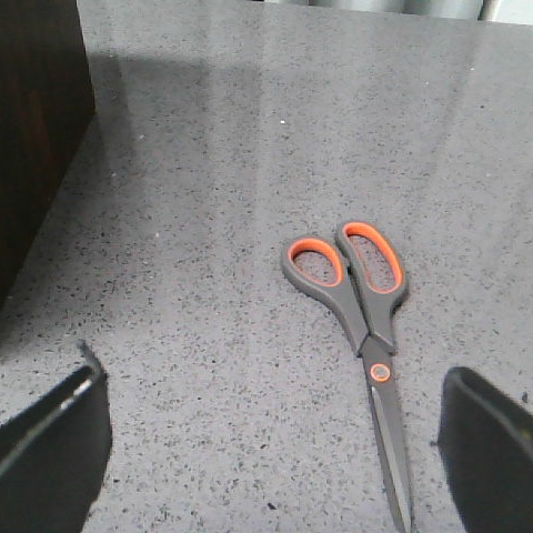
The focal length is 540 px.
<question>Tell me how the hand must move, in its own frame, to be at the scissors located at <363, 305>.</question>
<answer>2.0 inches right, 2.9 inches down, 7.8 inches forward.</answer>
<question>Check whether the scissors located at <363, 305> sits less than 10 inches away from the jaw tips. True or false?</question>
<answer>True.</answer>
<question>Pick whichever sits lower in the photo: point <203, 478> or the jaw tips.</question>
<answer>Point <203, 478>.</answer>
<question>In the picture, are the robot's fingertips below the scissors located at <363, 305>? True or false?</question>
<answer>True.</answer>
